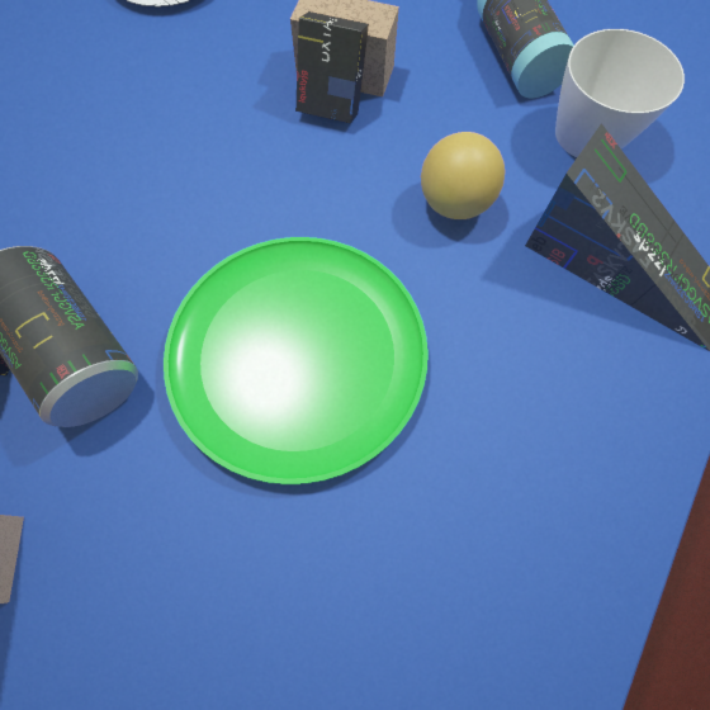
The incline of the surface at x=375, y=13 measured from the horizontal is 0°.
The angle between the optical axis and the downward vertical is 21°.
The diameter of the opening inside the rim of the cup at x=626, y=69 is 0.09 metres.
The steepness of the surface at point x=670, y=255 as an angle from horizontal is 29°.
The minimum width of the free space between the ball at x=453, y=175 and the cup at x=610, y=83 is 0.08 metres.
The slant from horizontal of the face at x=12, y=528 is 90°.
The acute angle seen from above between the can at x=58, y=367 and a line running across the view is 50°.
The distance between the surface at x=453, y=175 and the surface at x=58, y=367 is 0.30 metres.
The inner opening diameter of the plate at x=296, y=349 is 0.19 metres.
